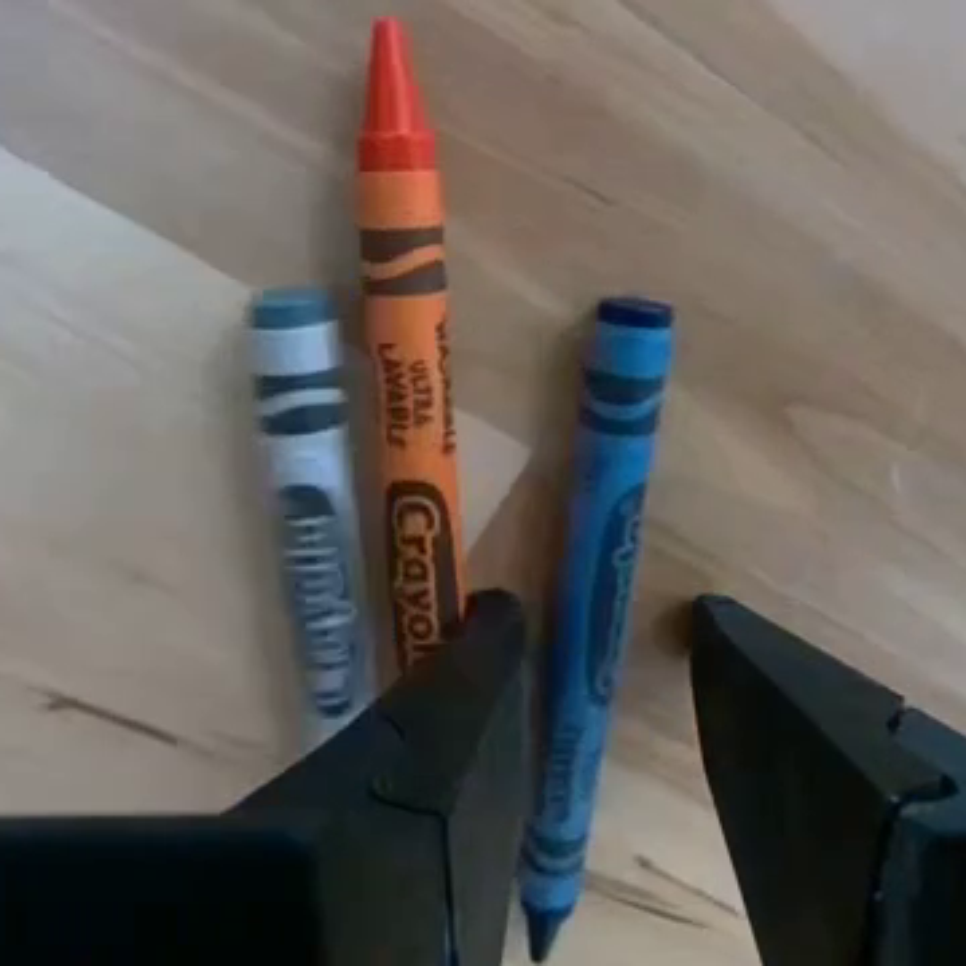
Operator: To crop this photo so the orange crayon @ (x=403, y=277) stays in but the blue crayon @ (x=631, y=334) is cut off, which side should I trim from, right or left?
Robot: Right
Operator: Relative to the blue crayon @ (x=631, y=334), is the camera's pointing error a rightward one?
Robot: No
